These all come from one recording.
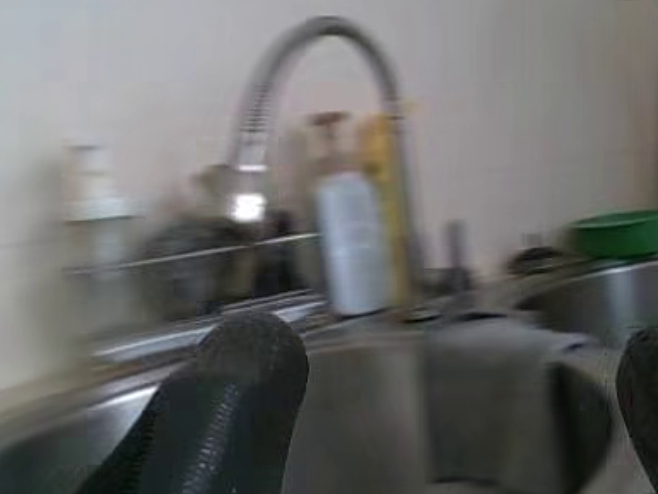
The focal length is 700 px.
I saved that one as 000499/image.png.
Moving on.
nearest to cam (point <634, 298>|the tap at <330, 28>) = The tap at <330, 28>
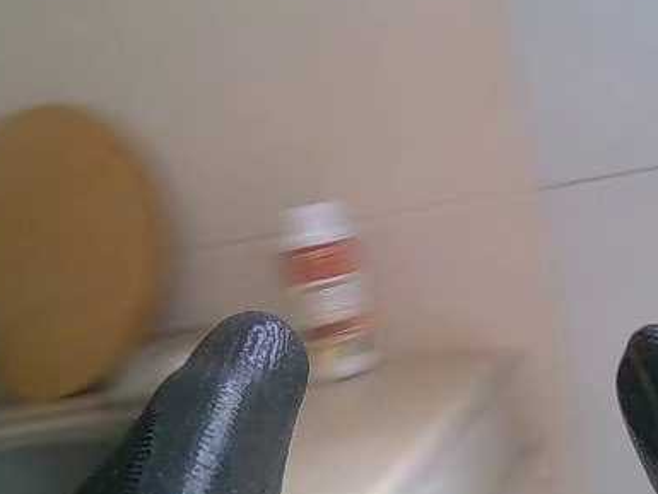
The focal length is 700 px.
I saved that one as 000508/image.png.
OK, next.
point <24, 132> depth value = 0.817 meters
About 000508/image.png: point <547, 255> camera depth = 0.511 meters
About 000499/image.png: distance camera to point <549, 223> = 0.829 meters
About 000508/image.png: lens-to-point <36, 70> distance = 0.843 meters
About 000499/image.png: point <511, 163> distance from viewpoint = 0.811 meters
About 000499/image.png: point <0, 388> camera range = 0.583 meters
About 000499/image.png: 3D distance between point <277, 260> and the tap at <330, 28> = 0.204 meters
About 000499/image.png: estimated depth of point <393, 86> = 0.606 meters
